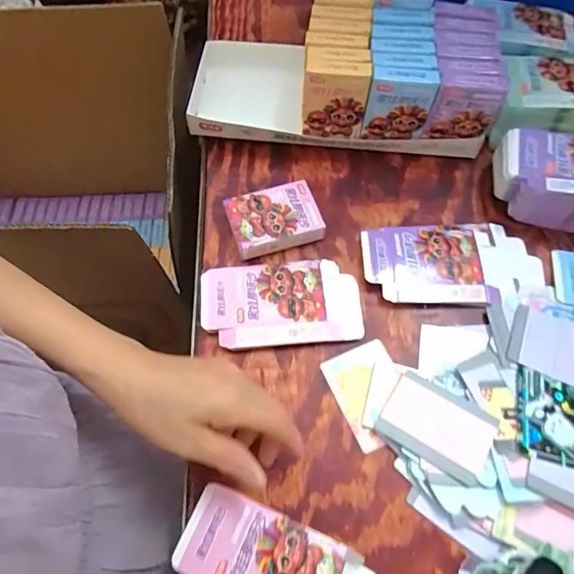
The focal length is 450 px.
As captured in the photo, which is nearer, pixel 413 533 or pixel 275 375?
pixel 413 533

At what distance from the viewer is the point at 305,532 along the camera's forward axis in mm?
331

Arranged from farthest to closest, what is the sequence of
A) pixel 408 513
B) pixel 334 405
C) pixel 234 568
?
pixel 334 405, pixel 408 513, pixel 234 568

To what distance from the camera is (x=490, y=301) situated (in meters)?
0.437

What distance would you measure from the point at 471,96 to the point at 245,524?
0.446 m

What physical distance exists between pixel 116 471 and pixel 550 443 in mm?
361

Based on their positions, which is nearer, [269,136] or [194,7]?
[269,136]

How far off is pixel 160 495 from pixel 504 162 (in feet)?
1.523

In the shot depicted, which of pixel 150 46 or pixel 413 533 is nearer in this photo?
pixel 413 533

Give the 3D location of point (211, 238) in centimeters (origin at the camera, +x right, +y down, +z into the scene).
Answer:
(-7.9, -5.0, 47.5)

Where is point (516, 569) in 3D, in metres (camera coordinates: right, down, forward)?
(0.168, 0.207, 0.315)

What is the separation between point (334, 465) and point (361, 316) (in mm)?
140

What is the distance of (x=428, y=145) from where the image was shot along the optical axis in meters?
0.510

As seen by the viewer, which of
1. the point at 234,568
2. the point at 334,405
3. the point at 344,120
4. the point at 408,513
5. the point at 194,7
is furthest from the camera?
the point at 194,7

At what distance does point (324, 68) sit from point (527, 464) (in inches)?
16.06

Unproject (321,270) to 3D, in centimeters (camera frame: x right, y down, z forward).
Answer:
(3.5, -1.6, 45.0)

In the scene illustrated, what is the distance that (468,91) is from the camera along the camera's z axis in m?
0.450

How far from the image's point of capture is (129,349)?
13.10 inches

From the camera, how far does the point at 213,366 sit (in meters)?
0.332

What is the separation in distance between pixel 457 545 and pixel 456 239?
0.934 feet

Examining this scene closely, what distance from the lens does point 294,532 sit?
1.082ft

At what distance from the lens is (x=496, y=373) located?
1.306 feet

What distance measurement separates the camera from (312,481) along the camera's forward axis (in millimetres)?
366
